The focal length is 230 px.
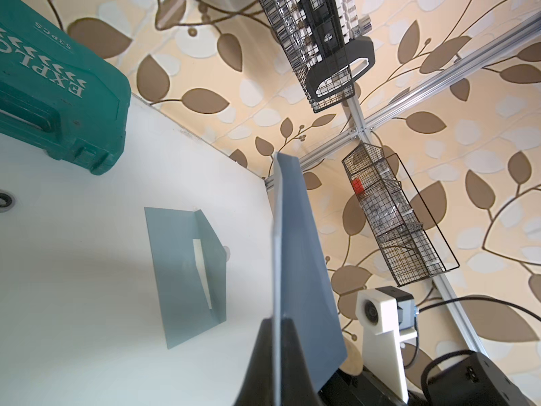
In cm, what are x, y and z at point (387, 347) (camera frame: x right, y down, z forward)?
(11.8, 13.6, 22.3)

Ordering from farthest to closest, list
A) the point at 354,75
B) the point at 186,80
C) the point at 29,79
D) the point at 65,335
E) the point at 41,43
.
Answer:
the point at 186,80 > the point at 354,75 > the point at 41,43 > the point at 29,79 > the point at 65,335

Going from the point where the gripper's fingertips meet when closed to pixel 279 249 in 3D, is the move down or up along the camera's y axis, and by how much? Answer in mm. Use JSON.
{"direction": "up", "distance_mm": 27}

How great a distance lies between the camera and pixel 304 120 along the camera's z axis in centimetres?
72.4

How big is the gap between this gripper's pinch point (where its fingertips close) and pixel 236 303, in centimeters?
43.1

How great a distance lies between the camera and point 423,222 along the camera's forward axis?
2.081 ft

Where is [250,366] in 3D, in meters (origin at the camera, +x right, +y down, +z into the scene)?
(-0.006, 0.047, 0.069)

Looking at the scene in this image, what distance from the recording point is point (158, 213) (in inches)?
16.53

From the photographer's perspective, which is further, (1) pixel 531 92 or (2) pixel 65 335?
(1) pixel 531 92

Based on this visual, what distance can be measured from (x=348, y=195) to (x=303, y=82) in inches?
18.17

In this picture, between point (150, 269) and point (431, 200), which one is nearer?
point (150, 269)

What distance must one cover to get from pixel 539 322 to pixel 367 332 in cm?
54.3

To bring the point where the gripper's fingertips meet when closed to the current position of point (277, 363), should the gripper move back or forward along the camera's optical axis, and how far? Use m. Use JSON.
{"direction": "back", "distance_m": 0.026}

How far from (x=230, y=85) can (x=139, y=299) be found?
0.474m

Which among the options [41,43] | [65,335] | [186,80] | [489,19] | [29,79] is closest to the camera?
[65,335]

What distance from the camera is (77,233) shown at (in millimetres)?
303

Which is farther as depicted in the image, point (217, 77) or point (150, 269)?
point (217, 77)

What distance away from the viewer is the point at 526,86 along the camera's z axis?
1.926 ft

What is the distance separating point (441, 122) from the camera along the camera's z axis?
2.231ft

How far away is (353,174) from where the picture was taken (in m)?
0.681

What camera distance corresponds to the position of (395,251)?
0.615 metres

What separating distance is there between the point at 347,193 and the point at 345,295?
1.041ft

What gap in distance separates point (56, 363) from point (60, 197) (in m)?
0.182

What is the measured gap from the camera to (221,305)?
42.2cm

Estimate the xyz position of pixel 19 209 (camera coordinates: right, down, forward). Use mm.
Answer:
(-284, 7, 268)

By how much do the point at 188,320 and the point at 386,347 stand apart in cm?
30.0

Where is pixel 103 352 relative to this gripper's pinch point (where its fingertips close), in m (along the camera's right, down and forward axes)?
(-0.201, 0.115, 0.180)
